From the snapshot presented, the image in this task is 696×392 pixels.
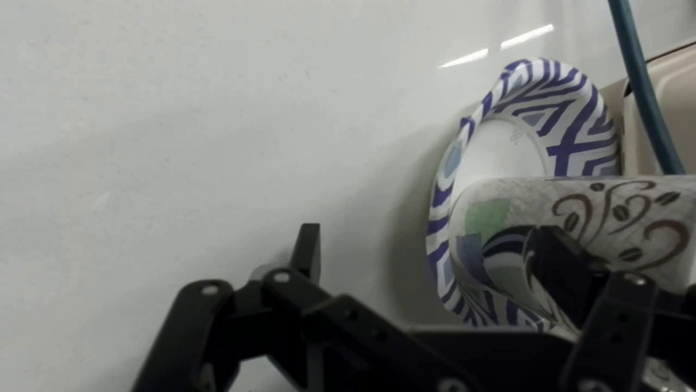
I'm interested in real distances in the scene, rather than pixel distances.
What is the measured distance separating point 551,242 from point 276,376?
0.13 meters

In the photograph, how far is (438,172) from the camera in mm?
174

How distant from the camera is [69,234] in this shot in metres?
0.14

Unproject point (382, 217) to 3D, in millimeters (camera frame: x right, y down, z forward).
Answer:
(16, 10, 201)

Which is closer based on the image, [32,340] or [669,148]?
[32,340]

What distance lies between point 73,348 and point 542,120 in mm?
254

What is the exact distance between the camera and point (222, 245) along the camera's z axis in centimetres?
16.4

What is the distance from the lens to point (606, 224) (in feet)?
0.48

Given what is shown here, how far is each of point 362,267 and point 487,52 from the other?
134 mm

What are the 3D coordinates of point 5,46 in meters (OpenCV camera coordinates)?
(-0.106, -0.046, 0.123)

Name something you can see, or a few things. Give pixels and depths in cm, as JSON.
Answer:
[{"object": "cup", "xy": [604, 212], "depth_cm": 14.8}, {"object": "counter", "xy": [163, 109], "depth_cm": 14.7}, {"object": "bowl", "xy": [505, 146], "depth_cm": 23.5}]

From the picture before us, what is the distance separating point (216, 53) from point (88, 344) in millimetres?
118

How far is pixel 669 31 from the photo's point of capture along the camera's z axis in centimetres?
30.3

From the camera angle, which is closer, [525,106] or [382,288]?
[382,288]

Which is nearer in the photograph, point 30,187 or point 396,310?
point 30,187

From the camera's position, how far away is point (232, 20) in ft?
0.50

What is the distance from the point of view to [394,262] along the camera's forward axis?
0.684ft

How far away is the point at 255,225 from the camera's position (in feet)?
0.56
